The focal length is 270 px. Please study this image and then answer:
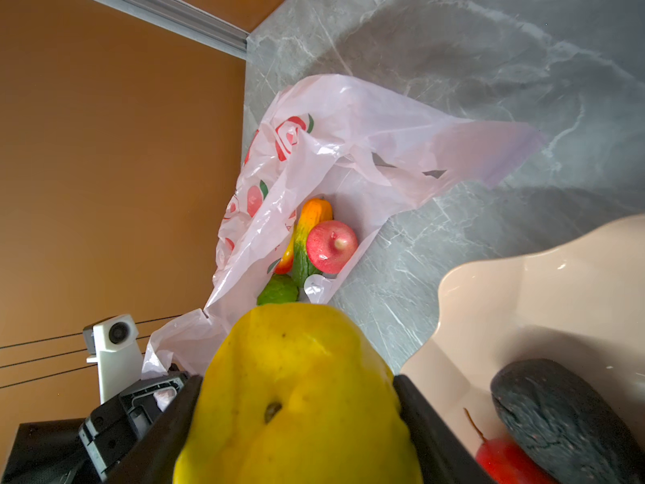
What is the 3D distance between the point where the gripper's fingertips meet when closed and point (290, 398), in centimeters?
2.5

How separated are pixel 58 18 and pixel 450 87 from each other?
0.650 meters

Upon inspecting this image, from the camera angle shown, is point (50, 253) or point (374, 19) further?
point (50, 253)

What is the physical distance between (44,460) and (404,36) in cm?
52.8

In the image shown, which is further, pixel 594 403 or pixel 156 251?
pixel 156 251

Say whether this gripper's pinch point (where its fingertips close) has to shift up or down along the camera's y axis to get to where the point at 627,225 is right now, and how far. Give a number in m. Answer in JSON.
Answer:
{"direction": "up", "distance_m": 0.055}

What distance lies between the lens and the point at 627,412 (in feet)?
0.595

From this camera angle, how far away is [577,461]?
163mm

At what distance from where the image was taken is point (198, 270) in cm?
67.1

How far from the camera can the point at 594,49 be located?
0.623 feet

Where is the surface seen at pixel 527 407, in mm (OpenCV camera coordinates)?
(126, 96, 179)

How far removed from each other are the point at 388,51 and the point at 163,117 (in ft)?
1.616

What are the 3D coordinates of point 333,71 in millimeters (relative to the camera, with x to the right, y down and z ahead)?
(14, -226, 380)

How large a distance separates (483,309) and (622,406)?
0.088 m

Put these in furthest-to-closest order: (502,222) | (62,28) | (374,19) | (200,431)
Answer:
1. (62,28)
2. (374,19)
3. (502,222)
4. (200,431)

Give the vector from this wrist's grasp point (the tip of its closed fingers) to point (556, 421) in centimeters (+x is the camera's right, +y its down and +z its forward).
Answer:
(14.1, 4.8, 7.2)

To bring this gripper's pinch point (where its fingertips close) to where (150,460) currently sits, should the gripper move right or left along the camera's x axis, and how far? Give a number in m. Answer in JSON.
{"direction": "left", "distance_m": 0.033}

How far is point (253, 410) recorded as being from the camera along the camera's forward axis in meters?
0.072

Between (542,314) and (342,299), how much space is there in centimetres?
22.1

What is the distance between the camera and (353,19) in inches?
13.72

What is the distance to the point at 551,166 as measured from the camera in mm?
208

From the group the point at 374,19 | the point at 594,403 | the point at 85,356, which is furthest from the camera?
the point at 85,356

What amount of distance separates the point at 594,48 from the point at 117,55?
0.691m

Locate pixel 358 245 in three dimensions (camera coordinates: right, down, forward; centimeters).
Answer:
(4.4, 0.4, 34.7)

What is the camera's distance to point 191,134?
60.4cm

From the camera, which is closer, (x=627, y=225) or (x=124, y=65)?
(x=627, y=225)

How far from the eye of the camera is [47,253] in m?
0.481
